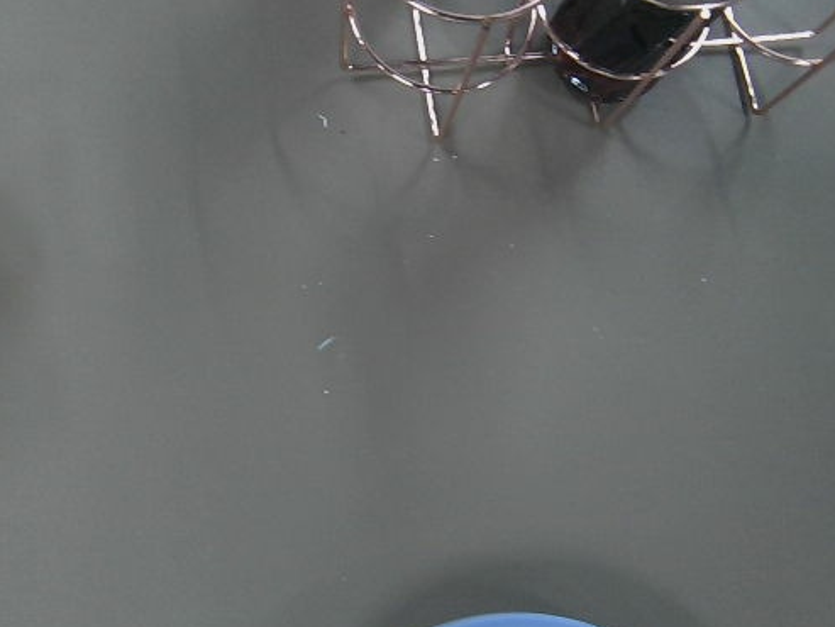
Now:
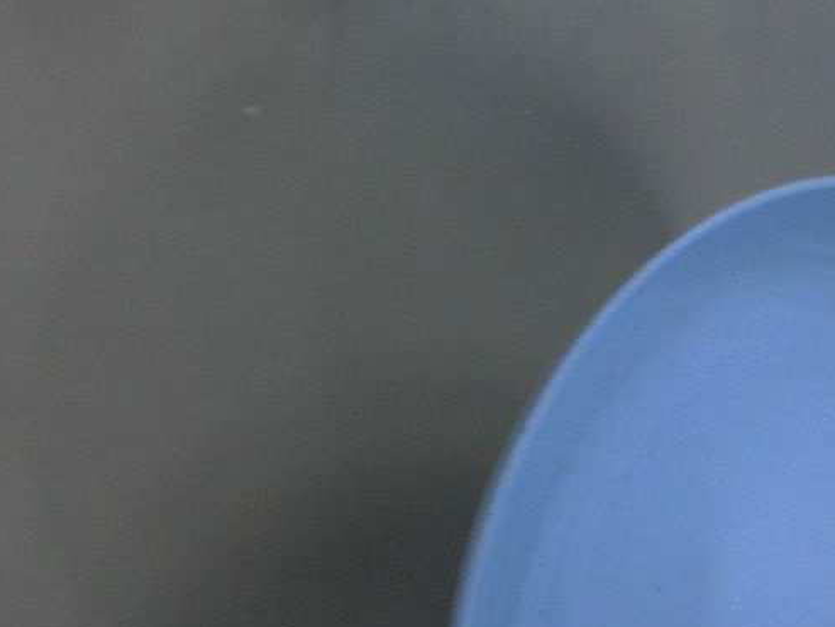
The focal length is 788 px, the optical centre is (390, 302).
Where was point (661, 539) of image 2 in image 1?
out of view
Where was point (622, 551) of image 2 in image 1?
out of view
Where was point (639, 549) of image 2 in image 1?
out of view
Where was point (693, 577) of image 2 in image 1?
out of view
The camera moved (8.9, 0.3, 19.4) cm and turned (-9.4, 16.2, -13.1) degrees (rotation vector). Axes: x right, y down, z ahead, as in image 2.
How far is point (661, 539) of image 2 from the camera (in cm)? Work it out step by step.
Match in image 1: out of view, so can't triangulate
Depth by eye: about 20.5 cm
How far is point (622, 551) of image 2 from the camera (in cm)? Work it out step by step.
Match in image 1: out of view, so can't triangulate
Depth by eye: about 20.2 cm
